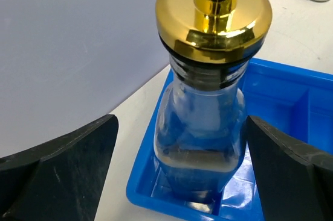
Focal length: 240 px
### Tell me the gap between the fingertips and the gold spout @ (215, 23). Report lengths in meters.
Approximately 0.091 meters

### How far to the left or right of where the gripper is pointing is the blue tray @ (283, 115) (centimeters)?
14.4 centimeters right

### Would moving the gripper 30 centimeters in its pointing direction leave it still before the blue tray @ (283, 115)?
No

